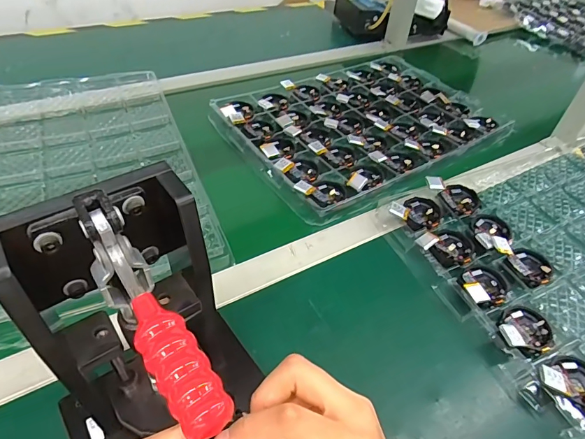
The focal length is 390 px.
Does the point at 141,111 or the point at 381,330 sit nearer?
the point at 381,330

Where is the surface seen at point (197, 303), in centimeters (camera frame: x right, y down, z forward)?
(-6.1, 5.4, 25.5)

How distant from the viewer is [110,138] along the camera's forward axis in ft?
1.908

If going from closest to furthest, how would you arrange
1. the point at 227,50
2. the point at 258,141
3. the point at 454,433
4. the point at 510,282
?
1. the point at 454,433
2. the point at 510,282
3. the point at 258,141
4. the point at 227,50

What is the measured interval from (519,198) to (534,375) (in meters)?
0.273

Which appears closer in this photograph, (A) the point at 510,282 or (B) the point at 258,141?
(A) the point at 510,282

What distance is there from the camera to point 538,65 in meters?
1.052

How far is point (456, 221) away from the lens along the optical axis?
0.489 m

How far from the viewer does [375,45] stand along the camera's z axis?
88.8 cm

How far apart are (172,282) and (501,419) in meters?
0.302

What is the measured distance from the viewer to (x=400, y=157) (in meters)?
0.592

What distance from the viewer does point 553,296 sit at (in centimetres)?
42.2

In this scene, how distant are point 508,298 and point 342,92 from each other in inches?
18.01

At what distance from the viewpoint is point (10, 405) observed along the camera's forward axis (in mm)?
319

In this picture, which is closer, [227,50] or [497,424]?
[497,424]

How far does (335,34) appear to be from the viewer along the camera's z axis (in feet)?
3.330

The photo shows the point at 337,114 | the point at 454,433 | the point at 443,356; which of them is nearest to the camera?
the point at 454,433

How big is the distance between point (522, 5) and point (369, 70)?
2.329ft

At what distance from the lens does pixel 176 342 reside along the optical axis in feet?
0.527

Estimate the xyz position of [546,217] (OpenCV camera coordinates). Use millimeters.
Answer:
(339, -3, 516)

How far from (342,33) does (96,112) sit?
62.9 cm

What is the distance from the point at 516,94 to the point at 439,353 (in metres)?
1.059

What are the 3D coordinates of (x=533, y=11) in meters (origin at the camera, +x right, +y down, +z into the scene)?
(0.695, -0.599, 1.114)
